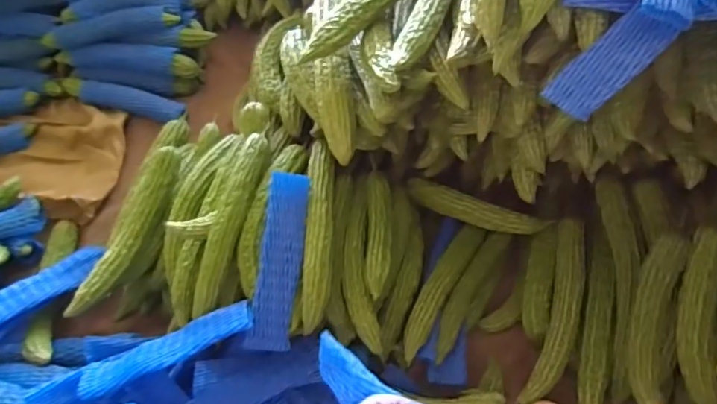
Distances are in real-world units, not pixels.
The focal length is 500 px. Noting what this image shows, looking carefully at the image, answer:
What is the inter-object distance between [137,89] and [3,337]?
54.5cm

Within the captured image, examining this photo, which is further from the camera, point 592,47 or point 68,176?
point 68,176

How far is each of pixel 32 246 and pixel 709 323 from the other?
105.1cm

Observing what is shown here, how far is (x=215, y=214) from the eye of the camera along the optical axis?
2.347 feet

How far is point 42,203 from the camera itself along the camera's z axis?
89.7 centimetres

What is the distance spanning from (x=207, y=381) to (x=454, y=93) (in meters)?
0.500

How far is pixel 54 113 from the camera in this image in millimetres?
1087

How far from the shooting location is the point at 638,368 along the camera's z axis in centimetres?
65.9

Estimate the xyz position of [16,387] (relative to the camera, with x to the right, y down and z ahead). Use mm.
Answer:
(-468, 254, 687)

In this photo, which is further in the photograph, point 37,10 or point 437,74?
point 37,10

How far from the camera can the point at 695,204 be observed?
28.67 inches

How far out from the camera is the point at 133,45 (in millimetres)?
1043

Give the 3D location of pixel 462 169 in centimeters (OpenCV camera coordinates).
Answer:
(19.0, -5.9, 92.1)

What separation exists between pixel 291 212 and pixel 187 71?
0.527 m

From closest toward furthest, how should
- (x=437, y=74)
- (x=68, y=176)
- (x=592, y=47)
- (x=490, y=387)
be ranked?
(x=592, y=47) < (x=437, y=74) < (x=490, y=387) < (x=68, y=176)

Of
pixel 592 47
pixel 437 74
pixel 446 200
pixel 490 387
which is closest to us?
pixel 592 47

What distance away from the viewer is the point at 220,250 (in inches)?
27.06

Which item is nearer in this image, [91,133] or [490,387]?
[490,387]

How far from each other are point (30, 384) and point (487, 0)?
765mm

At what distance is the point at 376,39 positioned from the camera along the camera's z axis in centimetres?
66.3

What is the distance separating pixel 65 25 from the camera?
1.022 m

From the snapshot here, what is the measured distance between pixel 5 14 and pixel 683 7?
46.69 inches

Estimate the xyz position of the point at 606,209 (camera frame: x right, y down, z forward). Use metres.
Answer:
(0.371, 0.011, 0.754)
